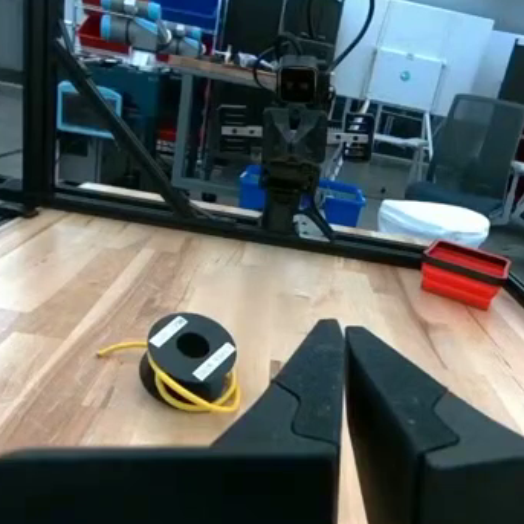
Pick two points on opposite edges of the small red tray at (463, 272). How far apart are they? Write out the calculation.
Physical span ~ 10.4 cm
Edges: (423, 260), (500, 285)
Apparent span = sqrt((500 - 423)**2 + (285 - 260)**2) = 81 px
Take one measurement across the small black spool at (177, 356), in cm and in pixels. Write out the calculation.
Physical span ~ 6.1 cm
Edges: (147, 348), (228, 372)
Apparent span = sqrt((228 - 147)**2 + (372 - 348)**2) = 84 px
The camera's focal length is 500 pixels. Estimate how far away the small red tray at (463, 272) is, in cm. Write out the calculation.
Distance from the camera = focal length * physical span / apparent span = 500 * 10.4 / 81 = 64.2 cm
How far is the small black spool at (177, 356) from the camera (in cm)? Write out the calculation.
Distance from the camera = focal length * physical span / apparent span = 500 * 6.1 / 84 = 36.3 cm
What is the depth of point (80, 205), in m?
0.738
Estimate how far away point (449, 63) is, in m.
4.559
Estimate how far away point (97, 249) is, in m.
0.620
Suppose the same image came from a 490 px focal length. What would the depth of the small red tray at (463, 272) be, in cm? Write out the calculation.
Distance from the camera = focal length * physical span / apparent span = 490 * 10.4 / 81 = 62.9 cm
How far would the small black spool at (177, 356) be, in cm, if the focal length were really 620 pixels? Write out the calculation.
Distance from the camera = focal length * physical span / apparent span = 620 * 6.1 / 84 = 45.0 cm
